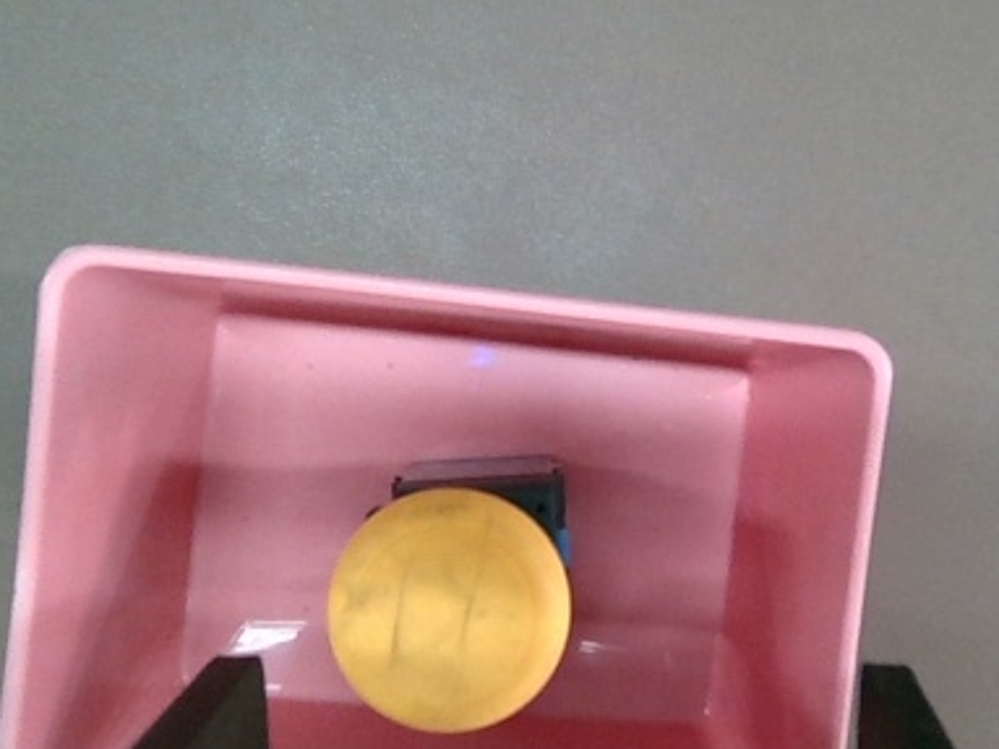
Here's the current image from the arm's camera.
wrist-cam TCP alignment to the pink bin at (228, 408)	3.3in to the left, 1.3in up
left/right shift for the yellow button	0.7in to the left
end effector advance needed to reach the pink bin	2.8in
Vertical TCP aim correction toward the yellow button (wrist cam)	up
